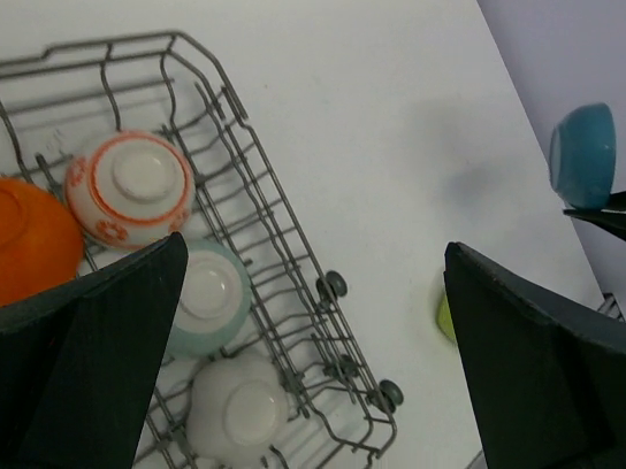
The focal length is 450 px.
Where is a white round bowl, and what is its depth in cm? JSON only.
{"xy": [130, 190], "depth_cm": 36.2}
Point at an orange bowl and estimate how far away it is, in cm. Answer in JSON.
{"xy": [23, 238], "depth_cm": 30.5}
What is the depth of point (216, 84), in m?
0.523
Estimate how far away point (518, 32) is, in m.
0.945
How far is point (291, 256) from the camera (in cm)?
46.7
